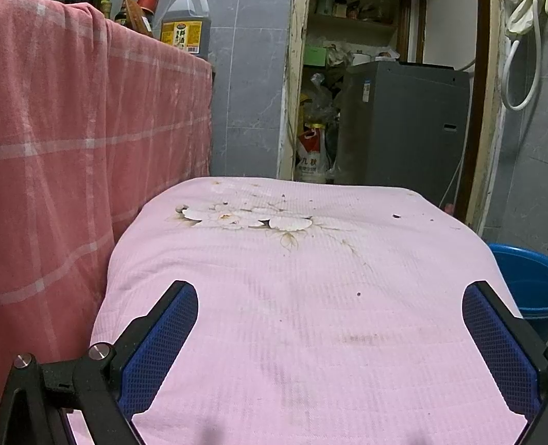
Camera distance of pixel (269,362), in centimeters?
Around 19.3 cm.
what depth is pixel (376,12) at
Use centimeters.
Maybe 179.1 cm.
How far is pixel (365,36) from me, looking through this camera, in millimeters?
The depth is 1883 mm.
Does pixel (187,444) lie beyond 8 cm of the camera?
Yes.
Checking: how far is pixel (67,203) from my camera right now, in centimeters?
Approximately 25.5 cm.
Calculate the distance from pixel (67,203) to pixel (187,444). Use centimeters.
The distance is about 23.1 cm.
